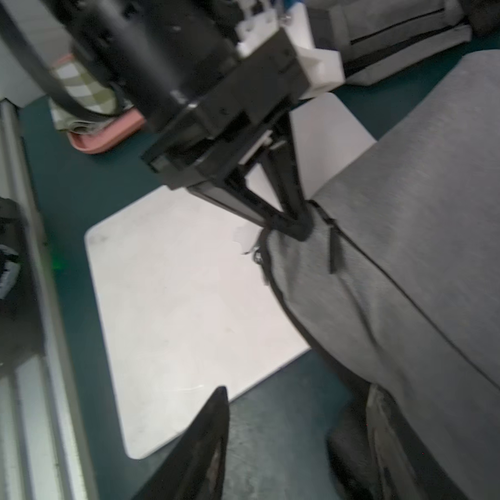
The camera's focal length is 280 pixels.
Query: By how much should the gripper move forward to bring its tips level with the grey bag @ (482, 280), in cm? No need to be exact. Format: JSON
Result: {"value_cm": 10}
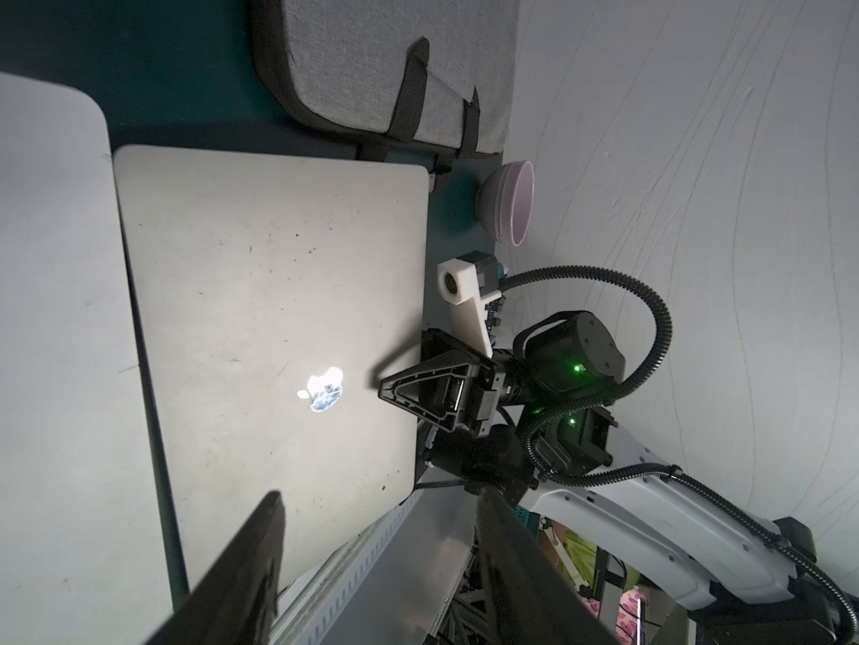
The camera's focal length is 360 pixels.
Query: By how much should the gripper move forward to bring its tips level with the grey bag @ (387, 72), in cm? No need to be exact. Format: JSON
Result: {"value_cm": 25}
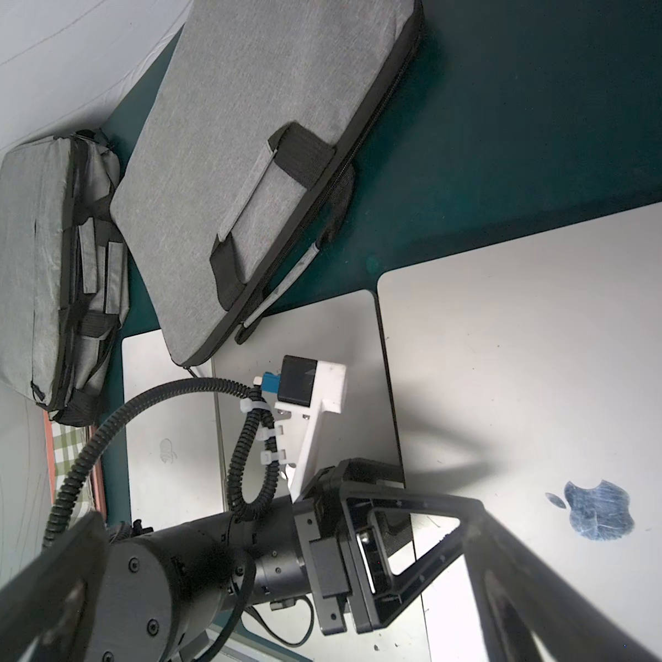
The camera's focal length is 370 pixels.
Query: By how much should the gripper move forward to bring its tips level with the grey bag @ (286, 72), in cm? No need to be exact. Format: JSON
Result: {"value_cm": 34}
